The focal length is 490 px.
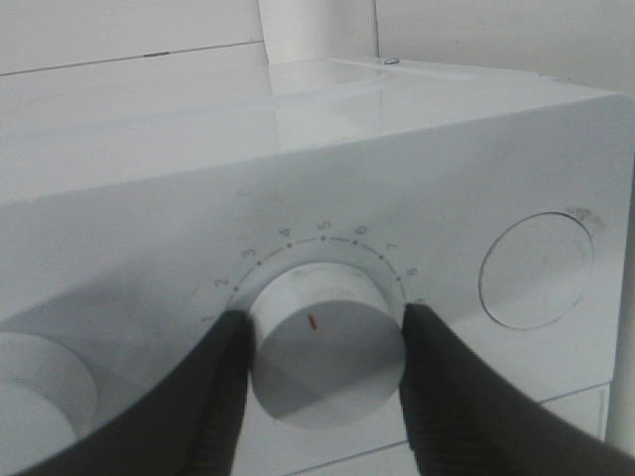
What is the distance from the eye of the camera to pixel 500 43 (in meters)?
0.219

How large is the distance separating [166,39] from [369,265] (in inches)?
28.39

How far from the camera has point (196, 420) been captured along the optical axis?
0.231ft

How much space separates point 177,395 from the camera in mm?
77

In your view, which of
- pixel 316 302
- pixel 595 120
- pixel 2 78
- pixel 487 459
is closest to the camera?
pixel 487 459

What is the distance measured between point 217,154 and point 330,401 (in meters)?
0.060

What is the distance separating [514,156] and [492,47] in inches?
4.98

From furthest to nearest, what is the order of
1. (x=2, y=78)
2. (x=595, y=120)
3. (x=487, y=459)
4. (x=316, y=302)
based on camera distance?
(x=2, y=78) > (x=595, y=120) > (x=316, y=302) > (x=487, y=459)

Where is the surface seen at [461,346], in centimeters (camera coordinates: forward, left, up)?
(10.2, -2.9, -2.6)

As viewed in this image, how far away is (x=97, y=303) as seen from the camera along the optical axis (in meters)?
0.111

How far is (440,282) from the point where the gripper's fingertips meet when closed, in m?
0.035

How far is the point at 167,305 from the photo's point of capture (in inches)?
4.43

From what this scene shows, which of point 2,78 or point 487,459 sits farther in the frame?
point 2,78

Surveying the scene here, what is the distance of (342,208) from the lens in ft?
0.364

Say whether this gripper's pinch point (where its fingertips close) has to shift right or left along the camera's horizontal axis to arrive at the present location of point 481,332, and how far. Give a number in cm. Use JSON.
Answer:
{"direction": "right", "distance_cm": 4.4}

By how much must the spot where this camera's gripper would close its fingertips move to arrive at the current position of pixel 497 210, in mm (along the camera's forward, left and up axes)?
(2, -44, 34)

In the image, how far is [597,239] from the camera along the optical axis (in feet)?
0.441

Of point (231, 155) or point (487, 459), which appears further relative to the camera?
point (231, 155)

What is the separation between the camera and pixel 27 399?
10.0 centimetres

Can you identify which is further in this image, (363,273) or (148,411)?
(363,273)

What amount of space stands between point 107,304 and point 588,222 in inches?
4.74

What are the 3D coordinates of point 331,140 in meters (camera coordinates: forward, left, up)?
(0.110, -0.003, 0.018)

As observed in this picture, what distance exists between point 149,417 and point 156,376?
0.052m

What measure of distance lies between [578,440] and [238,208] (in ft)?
0.239

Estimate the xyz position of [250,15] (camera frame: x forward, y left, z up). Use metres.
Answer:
(0.760, 0.104, 0.312)

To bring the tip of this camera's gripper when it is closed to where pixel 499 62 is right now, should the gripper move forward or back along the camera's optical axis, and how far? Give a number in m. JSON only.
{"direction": "forward", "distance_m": 0.099}

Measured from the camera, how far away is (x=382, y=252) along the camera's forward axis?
11.9cm
